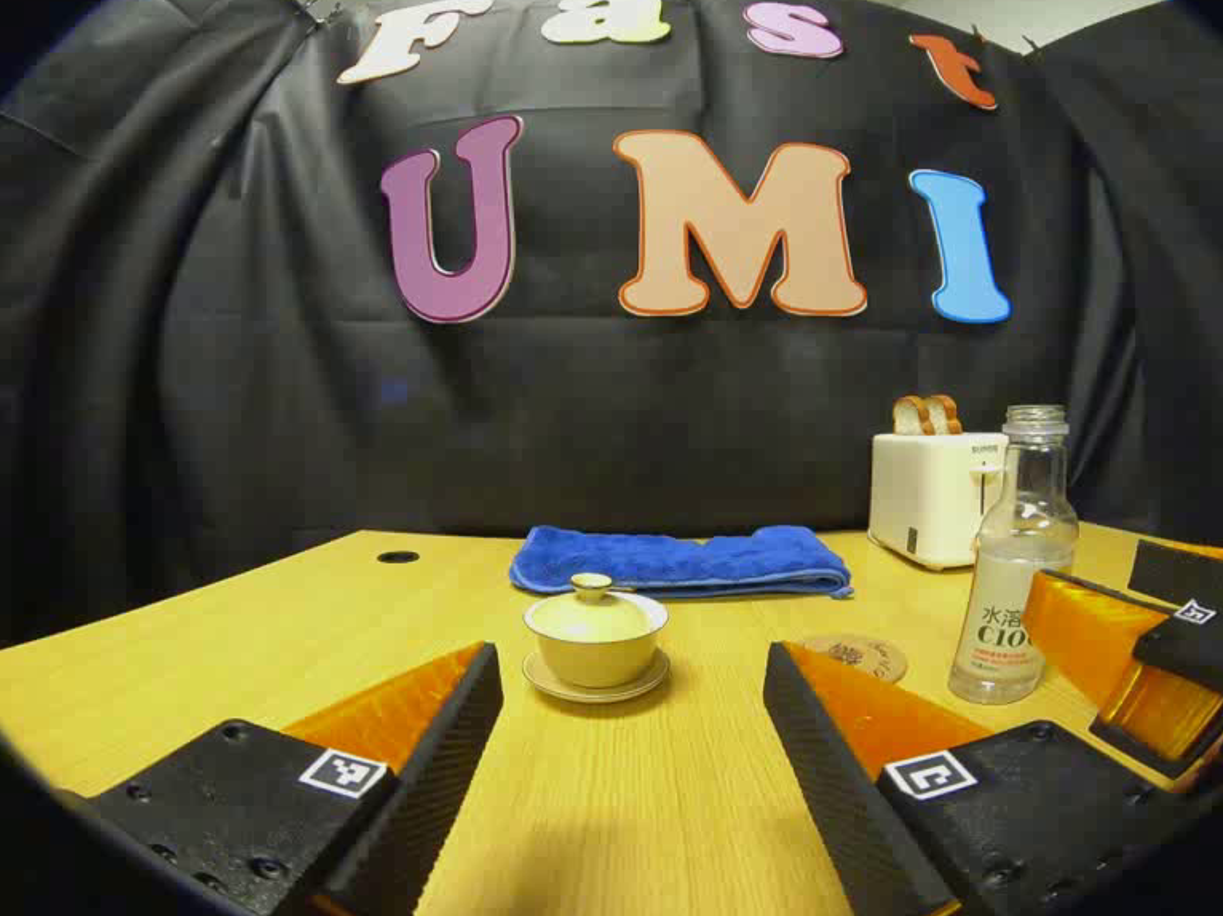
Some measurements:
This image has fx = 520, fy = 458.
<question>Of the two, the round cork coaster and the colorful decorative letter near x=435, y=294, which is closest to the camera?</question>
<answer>The round cork coaster.</answer>
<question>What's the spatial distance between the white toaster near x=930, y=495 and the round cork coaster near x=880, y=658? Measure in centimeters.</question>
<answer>24.2 centimeters.</answer>
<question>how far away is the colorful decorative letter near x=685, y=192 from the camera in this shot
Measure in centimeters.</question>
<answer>60.1 centimeters.</answer>
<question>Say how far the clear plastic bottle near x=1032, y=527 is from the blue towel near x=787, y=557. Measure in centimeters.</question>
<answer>28.2 centimeters.</answer>
